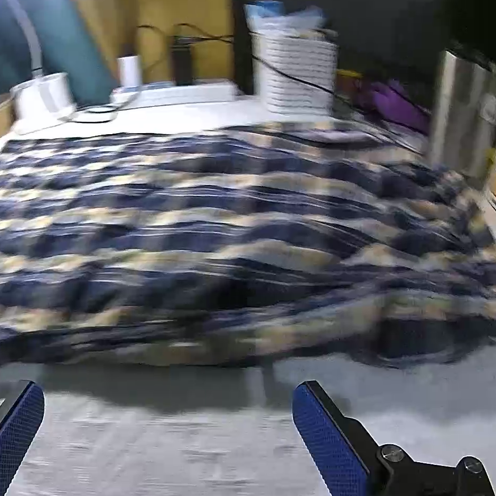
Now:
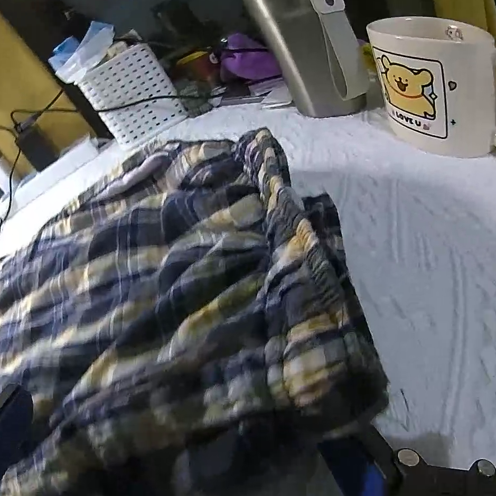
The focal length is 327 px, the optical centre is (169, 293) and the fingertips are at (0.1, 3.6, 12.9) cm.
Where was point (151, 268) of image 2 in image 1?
[375, 206]
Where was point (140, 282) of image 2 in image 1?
[373, 211]
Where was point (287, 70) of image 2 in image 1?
[435, 133]
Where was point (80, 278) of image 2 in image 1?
[317, 184]
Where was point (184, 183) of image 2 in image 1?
[388, 166]
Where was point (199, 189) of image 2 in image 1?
[405, 178]
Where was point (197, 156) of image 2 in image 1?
[404, 157]
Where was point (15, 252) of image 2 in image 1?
[190, 135]
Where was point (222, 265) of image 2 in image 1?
[447, 237]
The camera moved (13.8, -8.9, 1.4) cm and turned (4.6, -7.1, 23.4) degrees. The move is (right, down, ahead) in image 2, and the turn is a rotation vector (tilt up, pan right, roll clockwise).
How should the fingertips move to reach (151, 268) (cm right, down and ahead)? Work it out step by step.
Same point in image 1: (375, 206)
Lens distortion: too large to triangulate
Depth ≈ 16.1 cm
Right of the camera = (x - centre x) × depth / focal length = (151 - 169) × 16.1 / 327 = -0.9 cm
Down from the camera = (y - centre y) × depth / focal length = (268 - 293) × 16.1 / 327 = -1.2 cm
Offset = (right, down, depth) - fingertips = (-0.9, -1.2, 16.1) - (0.1, 3.6, 12.9) = (-1.0, -4.8, 3.2) cm
Is that point where the fingertips would close? no
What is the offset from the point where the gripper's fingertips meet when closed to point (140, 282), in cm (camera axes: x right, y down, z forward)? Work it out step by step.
Same point in image 1: (373, 211)
Lens distortion: too large to triangulate
Depth ≈ 15.5 cm
Right of the camera = (x - centre x) × depth / focal length = (140 - 169) × 15.5 / 327 = -1.4 cm
Down from the camera = (y - centre y) × depth / focal length = (282 - 293) × 15.5 / 327 = -0.5 cm
Offset = (right, down, depth) - fingertips = (-1.4, -0.5, 15.5) - (0.1, 3.6, 12.9) = (-1.5, -4.1, 2.6) cm
Is that point where the fingertips would close? no
